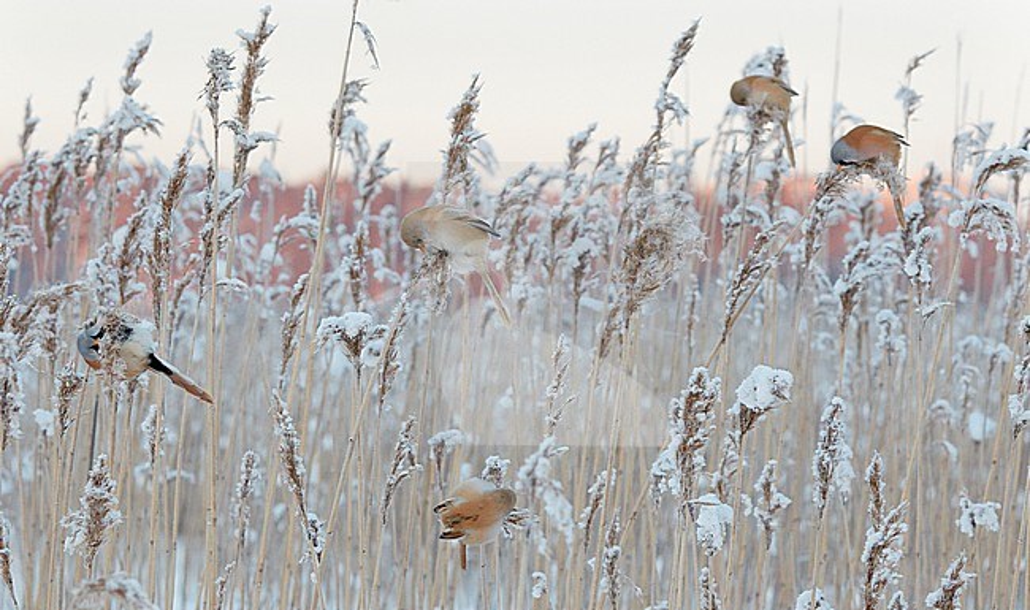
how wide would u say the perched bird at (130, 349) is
0.06 meters
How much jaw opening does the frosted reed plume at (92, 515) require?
0.05 meters
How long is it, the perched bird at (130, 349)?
0.15 meters
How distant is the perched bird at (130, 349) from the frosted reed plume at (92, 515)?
0.18 meters
